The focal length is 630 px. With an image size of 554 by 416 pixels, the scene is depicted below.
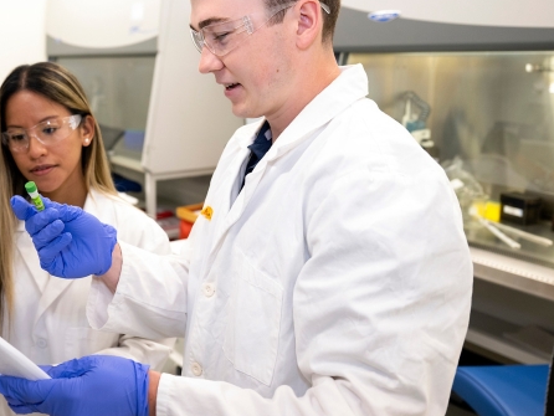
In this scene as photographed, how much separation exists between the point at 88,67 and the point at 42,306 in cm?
312

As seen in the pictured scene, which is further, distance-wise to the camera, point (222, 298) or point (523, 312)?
point (523, 312)

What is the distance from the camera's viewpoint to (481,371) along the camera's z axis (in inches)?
78.3

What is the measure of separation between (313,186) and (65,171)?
0.72 metres

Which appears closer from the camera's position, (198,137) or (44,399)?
(44,399)

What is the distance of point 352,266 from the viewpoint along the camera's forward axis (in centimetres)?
84

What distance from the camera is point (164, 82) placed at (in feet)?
10.7

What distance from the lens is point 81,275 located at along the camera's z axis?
3.79 ft

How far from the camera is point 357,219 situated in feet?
2.78

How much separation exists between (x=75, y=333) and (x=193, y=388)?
0.58 m

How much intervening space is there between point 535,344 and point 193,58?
2086mm

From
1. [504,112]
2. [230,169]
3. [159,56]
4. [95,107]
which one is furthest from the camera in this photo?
[95,107]

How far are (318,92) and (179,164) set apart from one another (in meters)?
2.47

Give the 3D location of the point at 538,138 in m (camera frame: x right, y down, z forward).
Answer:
(0.99, -0.27, 2.53)

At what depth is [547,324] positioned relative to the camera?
2.69m

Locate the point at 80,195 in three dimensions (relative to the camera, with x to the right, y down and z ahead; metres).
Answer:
(-0.47, -0.03, 1.49)

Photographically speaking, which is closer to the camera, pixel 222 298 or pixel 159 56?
pixel 222 298

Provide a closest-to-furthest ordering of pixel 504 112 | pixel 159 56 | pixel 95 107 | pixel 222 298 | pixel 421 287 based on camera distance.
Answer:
pixel 421 287 < pixel 222 298 < pixel 504 112 < pixel 159 56 < pixel 95 107

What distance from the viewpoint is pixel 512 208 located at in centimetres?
247

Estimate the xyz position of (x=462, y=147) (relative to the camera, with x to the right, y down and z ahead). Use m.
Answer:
(0.78, -0.26, 2.76)

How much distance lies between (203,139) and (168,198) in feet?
3.58

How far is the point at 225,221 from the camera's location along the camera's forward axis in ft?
3.49

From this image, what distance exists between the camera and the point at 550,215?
8.24 feet
